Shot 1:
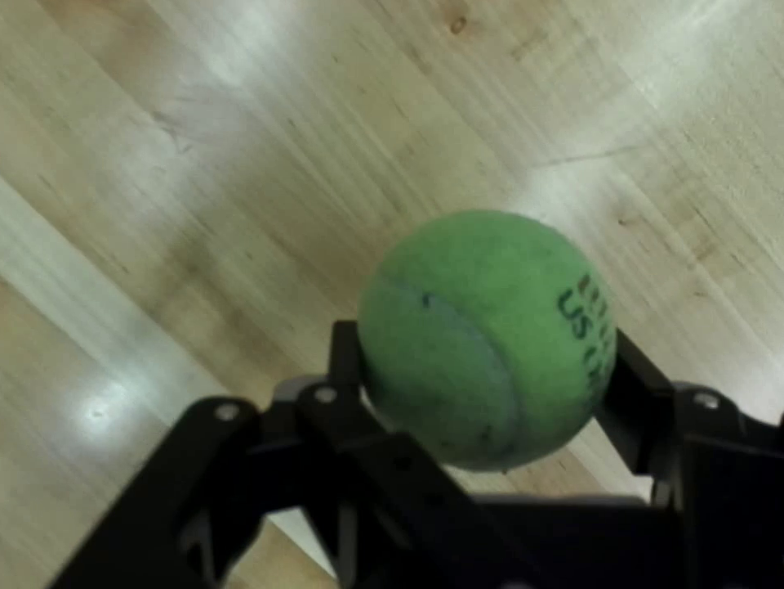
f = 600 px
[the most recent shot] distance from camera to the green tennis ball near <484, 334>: 0.12 m
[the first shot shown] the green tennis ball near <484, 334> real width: 0.06 m
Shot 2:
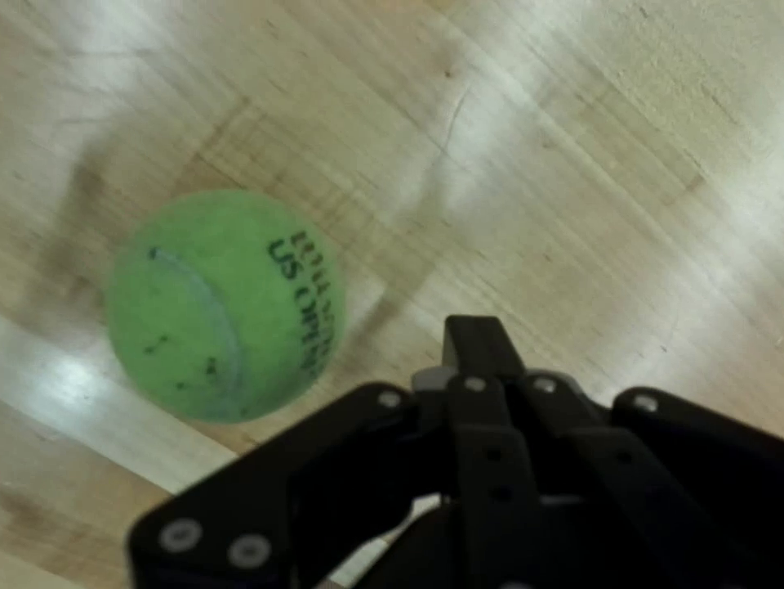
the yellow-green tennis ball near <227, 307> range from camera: 0.14 m
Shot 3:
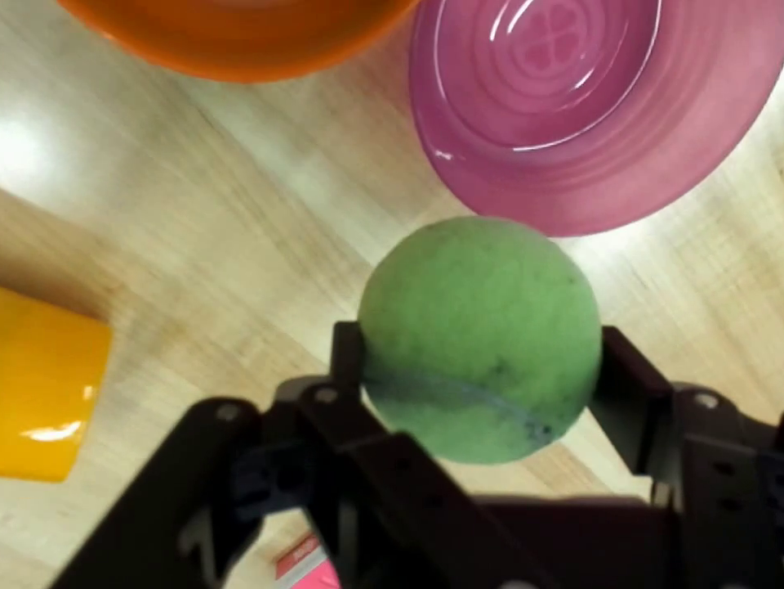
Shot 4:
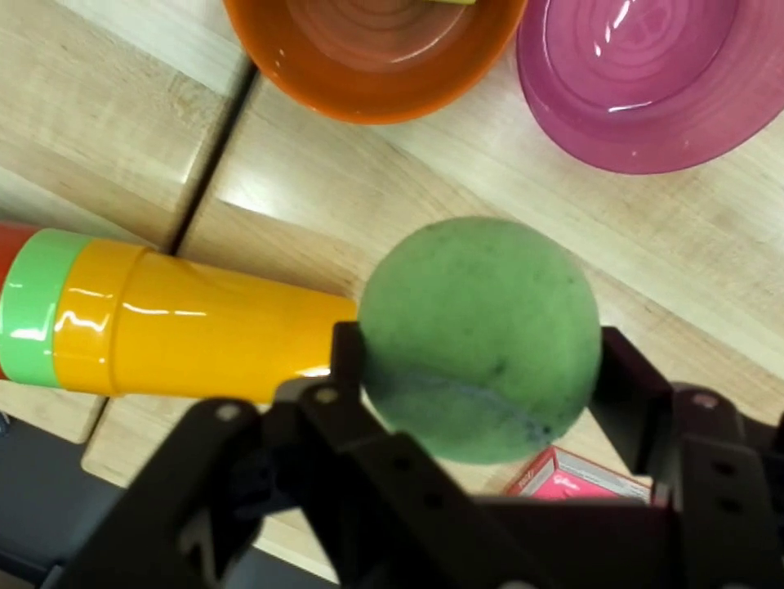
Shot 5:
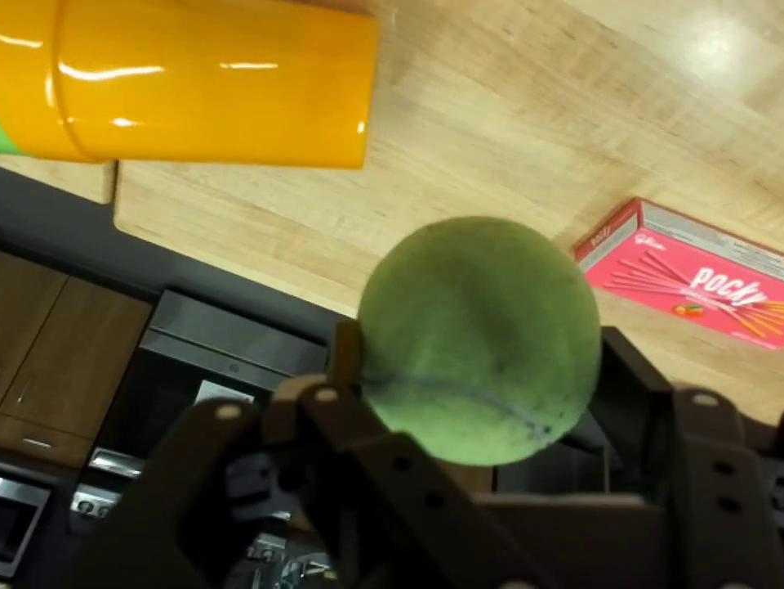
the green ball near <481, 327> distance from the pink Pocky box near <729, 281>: 0.27 m
